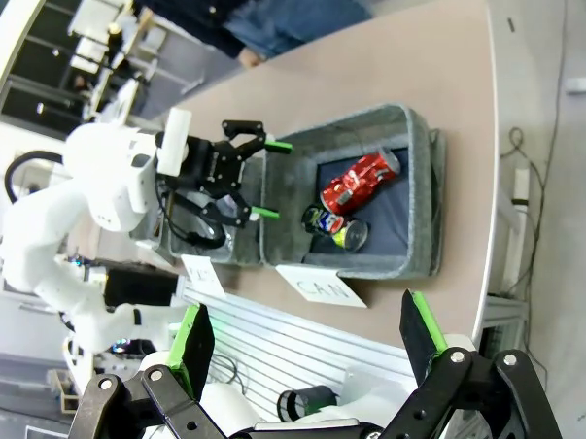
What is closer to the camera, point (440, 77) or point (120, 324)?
point (440, 77)

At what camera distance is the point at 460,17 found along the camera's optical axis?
0.508 metres

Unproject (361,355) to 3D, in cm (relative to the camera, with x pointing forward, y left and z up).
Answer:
(60.1, -12.3, -24.8)

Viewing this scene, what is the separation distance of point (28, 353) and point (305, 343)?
17.682 ft

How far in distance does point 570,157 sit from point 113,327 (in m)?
1.608

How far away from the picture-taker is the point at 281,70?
849mm

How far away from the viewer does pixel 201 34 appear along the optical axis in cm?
89.8

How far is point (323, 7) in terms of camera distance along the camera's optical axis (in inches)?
32.11

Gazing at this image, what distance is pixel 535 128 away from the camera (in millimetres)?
1044

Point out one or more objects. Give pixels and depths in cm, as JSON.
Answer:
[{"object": "basket", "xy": [426, 212], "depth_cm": 42.4}]

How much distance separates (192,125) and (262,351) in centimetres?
76.6

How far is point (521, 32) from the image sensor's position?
1.110 metres

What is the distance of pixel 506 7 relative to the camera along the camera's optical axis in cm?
116.8

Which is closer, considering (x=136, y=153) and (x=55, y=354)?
(x=136, y=153)

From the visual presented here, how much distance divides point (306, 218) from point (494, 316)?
44.7 centimetres

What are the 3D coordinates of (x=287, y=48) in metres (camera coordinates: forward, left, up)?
(0.924, 0.018, 0.488)

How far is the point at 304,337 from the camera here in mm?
699

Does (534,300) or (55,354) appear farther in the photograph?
(55,354)
